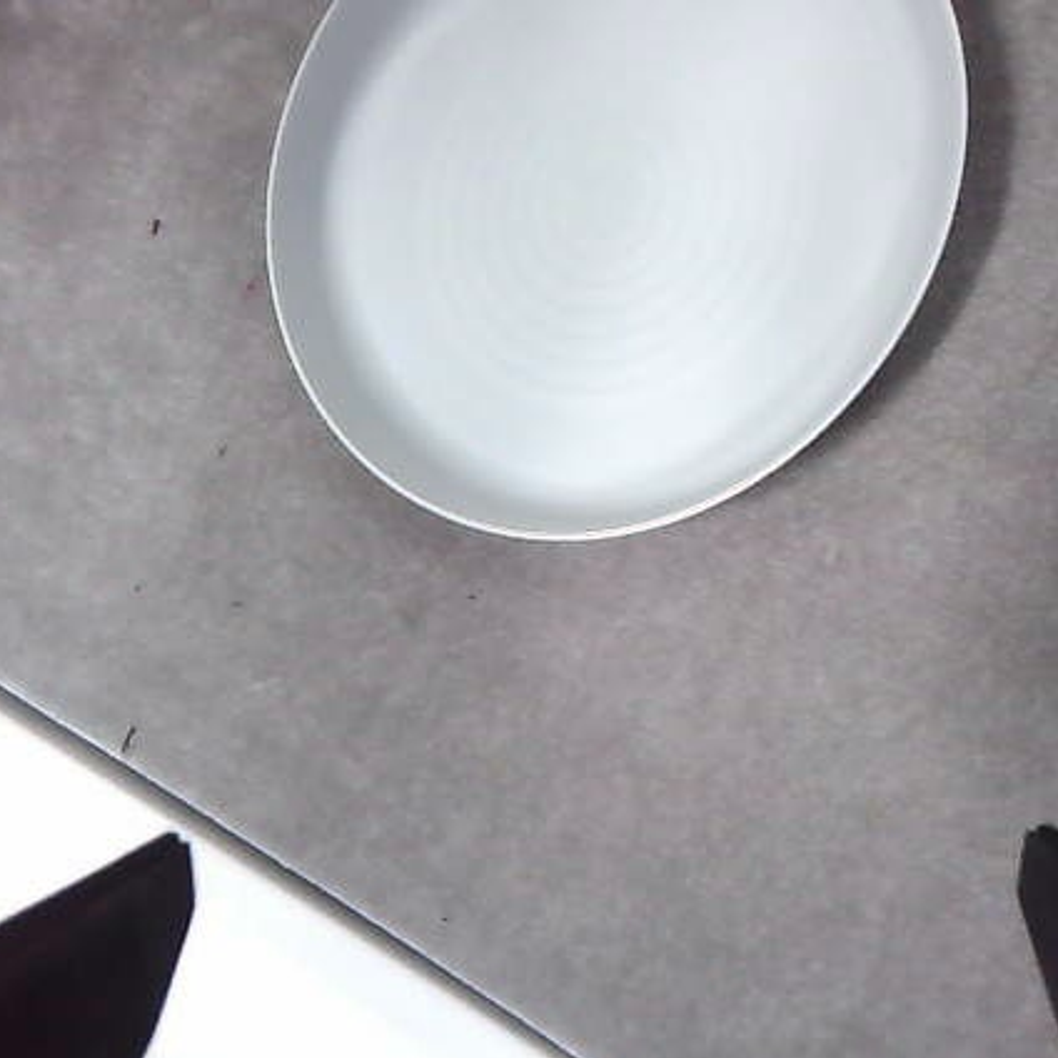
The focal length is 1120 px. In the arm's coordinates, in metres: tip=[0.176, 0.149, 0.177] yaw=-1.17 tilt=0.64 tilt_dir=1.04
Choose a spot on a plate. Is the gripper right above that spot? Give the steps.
Plate: pixel (612, 248)
Going straight down, the gripper lands at: (872, 806)
Offset right in the picture ≈ -0.062 m
Offset up in the picture ≈ 0.143 m
Picture right, in the arm's axes = (cos(yaw), sin(yaw)) = (cos(-1.17), sin(-1.17)) = (0.390, -0.921)
Picture up, in the arm's axes = (-sin(yaw), cos(yaw)) = (0.921, 0.390)
Move = offset right * picture right + offset up * picture up = -0.062 * (0.390, -0.921) + 0.143 * (0.921, 0.390) = (0.108, 0.113) m
New position = tip + move = (0.176, 0.149) + (0.108, 0.113) = (0.284, 0.262) m
Length of the move = sqrt(0.108^2 + 0.113^2) = 0.156 m
Lined up (within 0.02 m)? 0.156 >= 0.02, so no
